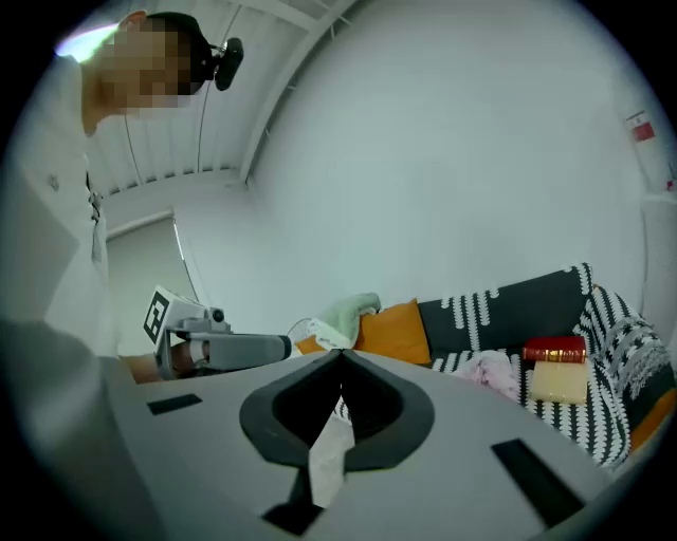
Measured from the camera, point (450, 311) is 0.767 meters away.
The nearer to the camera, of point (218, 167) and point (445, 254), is point (445, 254).
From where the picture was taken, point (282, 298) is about 1.806 meters away.
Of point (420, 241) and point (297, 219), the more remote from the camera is point (297, 219).
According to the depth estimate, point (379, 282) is 1.133 meters from the camera.
